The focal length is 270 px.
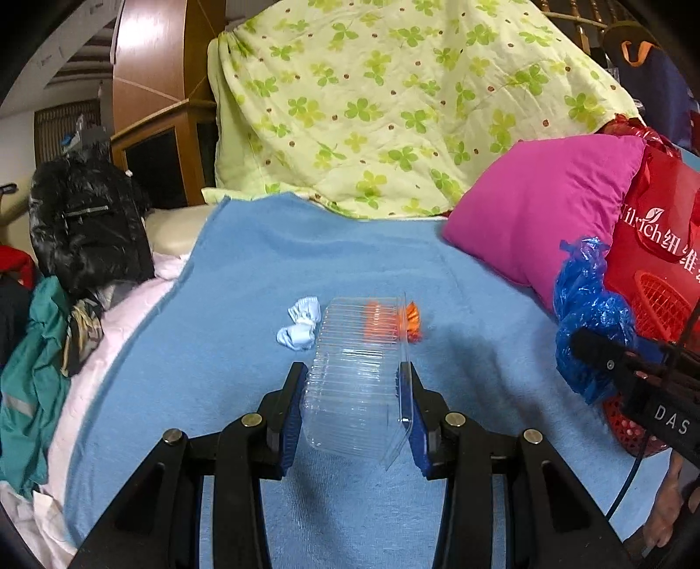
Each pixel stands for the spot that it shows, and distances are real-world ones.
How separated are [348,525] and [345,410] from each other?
0.142 meters

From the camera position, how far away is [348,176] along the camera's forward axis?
76.3 cm

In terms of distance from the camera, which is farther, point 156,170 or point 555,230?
point 156,170

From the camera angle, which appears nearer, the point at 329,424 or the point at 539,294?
the point at 329,424

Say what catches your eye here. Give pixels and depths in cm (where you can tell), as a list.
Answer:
- orange wrapper [411,322]
- clear plastic container [357,381]
- blue blanket [245,280]: 45.8 cm

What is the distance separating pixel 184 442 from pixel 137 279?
0.622 meters

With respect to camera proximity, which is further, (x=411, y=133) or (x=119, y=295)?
(x=411, y=133)

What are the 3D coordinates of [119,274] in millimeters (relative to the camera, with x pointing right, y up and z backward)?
(-512, 58, -433)

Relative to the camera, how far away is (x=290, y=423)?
3.24 inches

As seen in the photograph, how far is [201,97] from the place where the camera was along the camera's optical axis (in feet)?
2.125

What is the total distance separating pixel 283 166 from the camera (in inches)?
31.66

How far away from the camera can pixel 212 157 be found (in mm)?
829

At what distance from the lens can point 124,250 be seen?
0.450 meters

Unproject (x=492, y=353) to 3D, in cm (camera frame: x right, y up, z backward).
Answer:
(17.1, -6.4, -28.4)

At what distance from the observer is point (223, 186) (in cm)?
88.7

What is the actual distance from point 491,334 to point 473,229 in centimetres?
24.2

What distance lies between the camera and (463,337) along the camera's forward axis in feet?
1.018

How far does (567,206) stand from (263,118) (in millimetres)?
865
